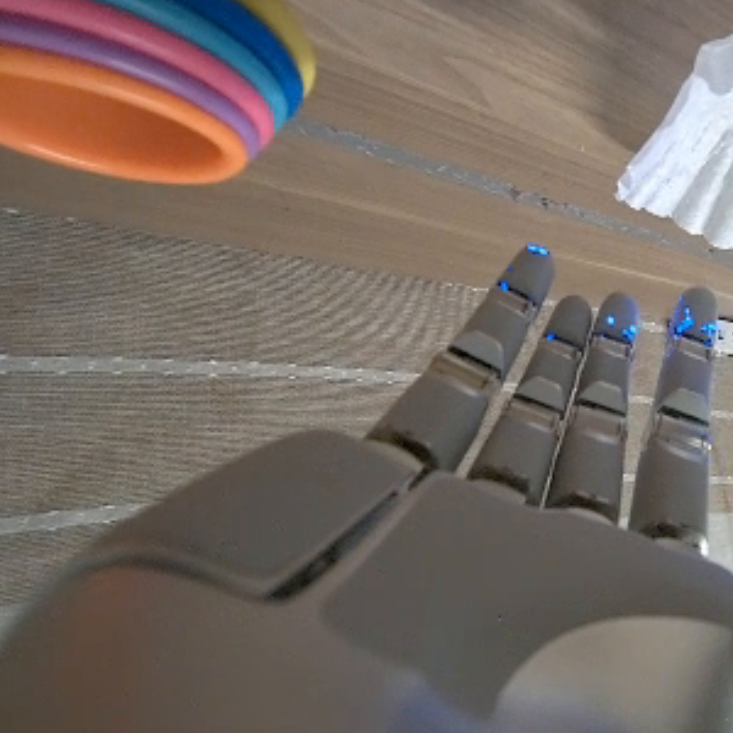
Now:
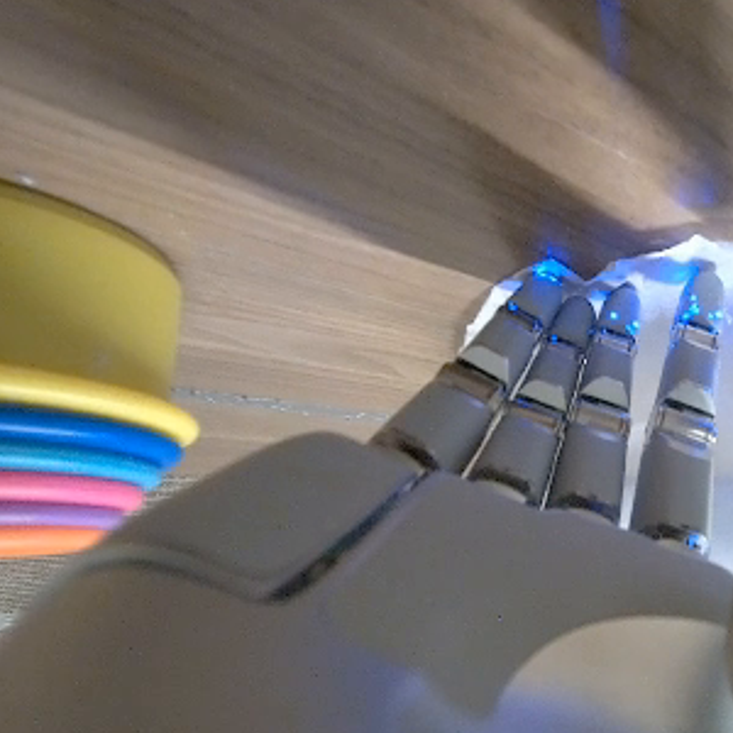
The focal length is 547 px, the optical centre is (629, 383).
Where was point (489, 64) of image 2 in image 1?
out of view
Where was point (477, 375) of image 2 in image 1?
on the gripper
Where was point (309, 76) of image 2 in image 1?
out of view
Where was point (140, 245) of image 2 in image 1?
out of view
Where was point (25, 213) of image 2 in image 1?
out of view
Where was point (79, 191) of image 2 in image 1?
out of view
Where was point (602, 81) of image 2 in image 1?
out of view
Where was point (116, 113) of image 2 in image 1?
out of view
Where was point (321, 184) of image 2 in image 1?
out of view
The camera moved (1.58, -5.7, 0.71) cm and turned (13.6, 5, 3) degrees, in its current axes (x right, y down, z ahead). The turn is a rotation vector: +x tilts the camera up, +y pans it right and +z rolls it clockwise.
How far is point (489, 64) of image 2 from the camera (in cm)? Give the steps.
In image 1: out of view, so can't triangulate
Estimated depth ≈ 10.3 cm
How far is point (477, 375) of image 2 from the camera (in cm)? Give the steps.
In image 1: it moves with the camera, so can't triangulate
Estimated depth ≈ 11.1 cm
